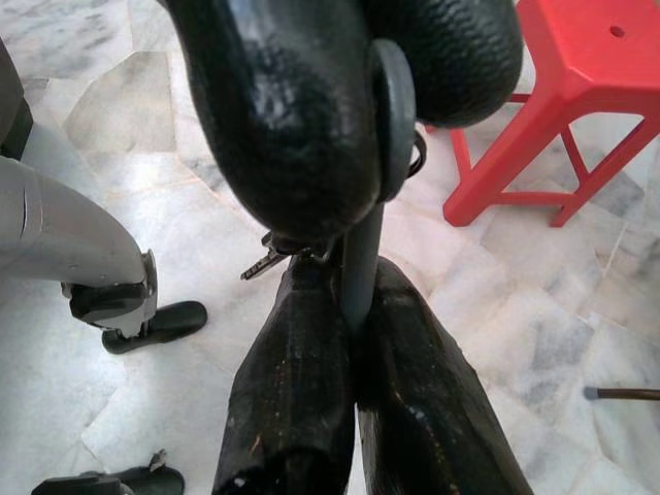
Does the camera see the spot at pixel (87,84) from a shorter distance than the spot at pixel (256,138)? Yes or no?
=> no
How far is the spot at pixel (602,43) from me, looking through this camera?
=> It's roughly 710mm from the lens.
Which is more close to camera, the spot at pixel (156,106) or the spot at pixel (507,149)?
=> The spot at pixel (507,149), by the look of it.
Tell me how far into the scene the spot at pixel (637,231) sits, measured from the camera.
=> It's 1076mm away.
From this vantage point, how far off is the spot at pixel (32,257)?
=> Approximately 316mm.
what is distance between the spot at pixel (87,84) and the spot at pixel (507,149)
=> That's roughly 1007mm.
